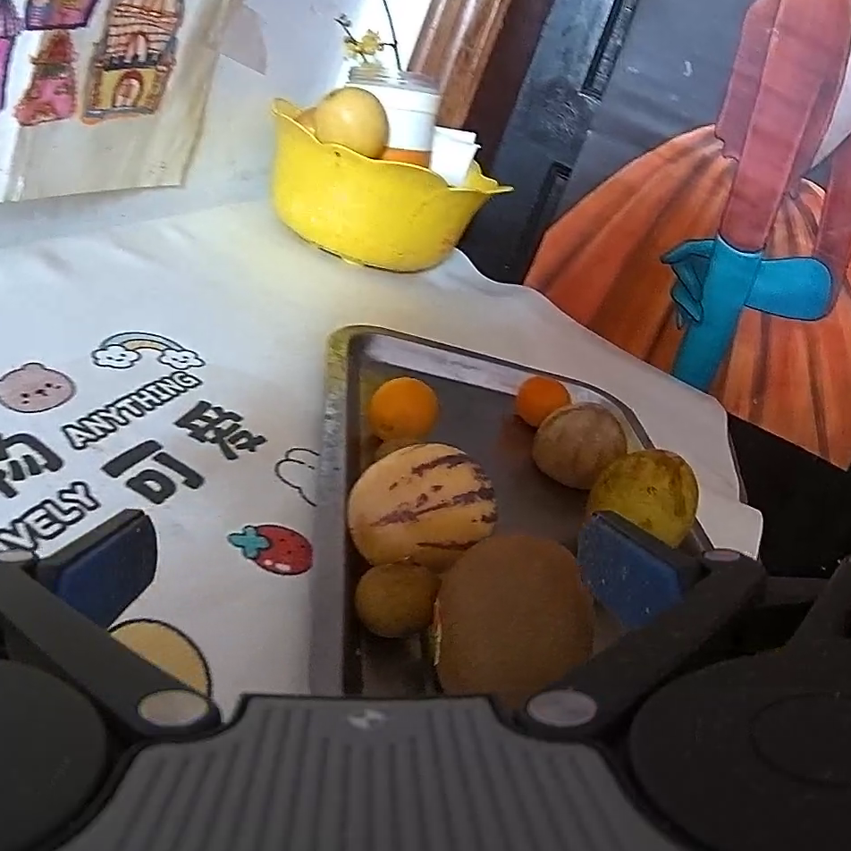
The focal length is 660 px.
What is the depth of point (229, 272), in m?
0.454
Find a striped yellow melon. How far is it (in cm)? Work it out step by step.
Position in the image: (420, 505)
Edge pixels: (359, 554), (477, 463)
Apparent span = sqrt((477 - 359)**2 + (554 - 463)**2) = 149 px
True span ~ 5.2 cm
Depth = focal length * true span / apparent span = 660 * 5.2 / 149 = 23.0 cm
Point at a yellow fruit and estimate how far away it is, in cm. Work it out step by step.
Position in the image: (353, 122)
Edge pixels: (315, 106), (388, 130)
Apparent span = sqrt((388 - 315)**2 + (130 - 106)**2) = 77 px
True span ~ 5.7 cm
Depth = focal length * true span / apparent span = 660 * 5.7 / 77 = 48.9 cm
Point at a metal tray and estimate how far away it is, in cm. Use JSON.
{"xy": [478, 433], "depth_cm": 36.3}
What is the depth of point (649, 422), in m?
0.472
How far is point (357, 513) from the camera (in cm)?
22.9
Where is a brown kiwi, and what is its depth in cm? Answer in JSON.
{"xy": [514, 617], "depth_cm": 17.5}
